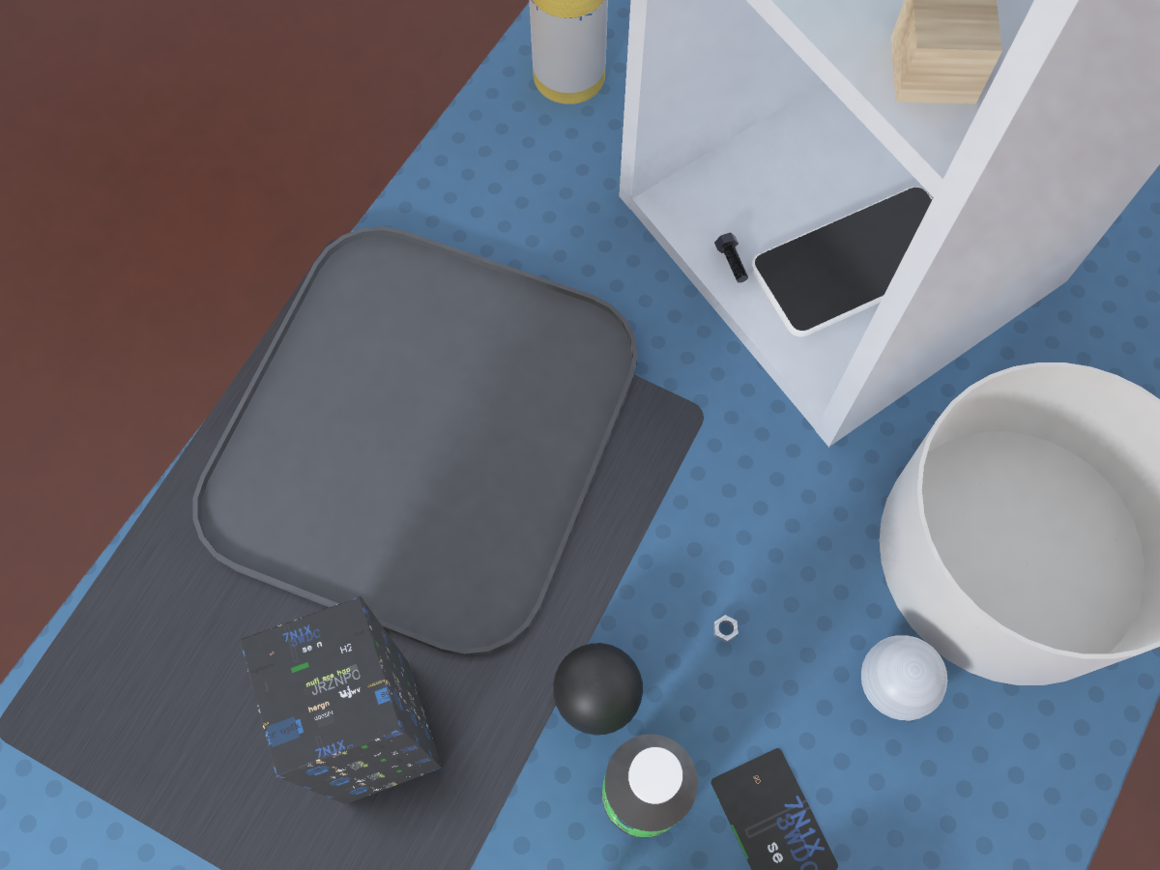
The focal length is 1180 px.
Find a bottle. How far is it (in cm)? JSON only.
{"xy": [649, 786], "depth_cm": 66.2}
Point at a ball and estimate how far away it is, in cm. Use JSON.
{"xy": [597, 688], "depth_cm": 76.4}
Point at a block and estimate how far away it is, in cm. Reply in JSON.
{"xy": [944, 50], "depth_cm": 56.3}
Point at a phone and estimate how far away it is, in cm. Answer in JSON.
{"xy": [840, 262], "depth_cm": 92.1}
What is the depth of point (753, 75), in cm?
90.8
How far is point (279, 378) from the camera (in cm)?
90.7
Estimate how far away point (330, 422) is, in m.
0.89
